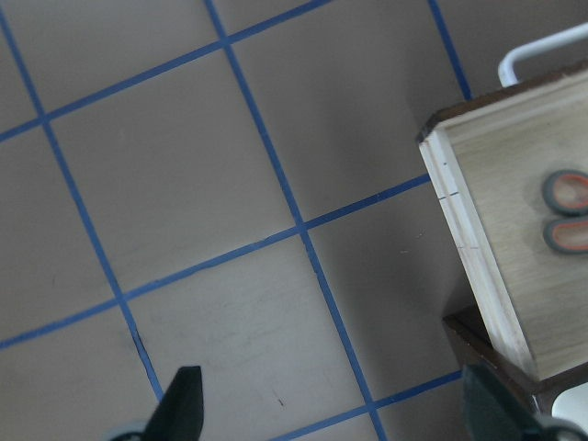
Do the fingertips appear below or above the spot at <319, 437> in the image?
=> Above
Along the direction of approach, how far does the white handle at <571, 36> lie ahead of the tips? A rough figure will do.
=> ~23 centimetres
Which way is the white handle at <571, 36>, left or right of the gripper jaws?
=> Right
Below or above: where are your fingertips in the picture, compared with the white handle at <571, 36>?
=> Below
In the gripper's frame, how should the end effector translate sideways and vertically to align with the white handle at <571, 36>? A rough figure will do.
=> 23 centimetres to the right / 20 centimetres up
